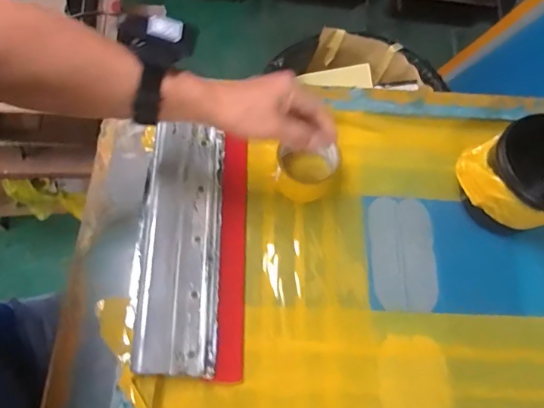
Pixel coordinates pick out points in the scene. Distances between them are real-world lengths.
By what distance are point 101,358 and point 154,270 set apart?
12.6 cm

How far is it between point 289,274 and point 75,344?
281 mm

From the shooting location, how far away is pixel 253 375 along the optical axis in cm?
51.9

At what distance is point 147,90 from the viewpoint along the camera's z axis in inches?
15.94

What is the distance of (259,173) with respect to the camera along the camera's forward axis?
0.61 meters

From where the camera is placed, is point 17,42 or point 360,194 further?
point 360,194

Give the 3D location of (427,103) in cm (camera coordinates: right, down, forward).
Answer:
(23.1, -15.0, 65.8)

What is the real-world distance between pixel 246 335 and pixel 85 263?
233mm

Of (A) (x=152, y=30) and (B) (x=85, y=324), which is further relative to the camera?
(B) (x=85, y=324)

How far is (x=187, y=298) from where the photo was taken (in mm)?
508

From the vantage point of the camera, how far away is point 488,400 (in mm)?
532

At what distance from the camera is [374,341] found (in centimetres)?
54.7

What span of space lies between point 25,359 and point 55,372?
0.127 ft

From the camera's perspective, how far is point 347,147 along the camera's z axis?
64.4 centimetres

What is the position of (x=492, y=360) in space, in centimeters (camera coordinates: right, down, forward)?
(27.2, 19.5, 54.7)

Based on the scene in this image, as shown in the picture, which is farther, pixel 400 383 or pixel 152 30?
pixel 400 383

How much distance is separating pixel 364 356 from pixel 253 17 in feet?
5.89

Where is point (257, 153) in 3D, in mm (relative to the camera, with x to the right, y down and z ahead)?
(-21, -72, 615)

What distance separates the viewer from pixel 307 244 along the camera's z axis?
1.911 feet

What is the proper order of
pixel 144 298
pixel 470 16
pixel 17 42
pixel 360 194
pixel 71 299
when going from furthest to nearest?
1. pixel 470 16
2. pixel 360 194
3. pixel 71 299
4. pixel 144 298
5. pixel 17 42

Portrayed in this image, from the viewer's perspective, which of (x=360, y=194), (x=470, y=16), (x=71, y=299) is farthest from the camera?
(x=470, y=16)

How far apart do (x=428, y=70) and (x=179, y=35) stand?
89.6 cm

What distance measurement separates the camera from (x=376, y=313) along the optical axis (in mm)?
562
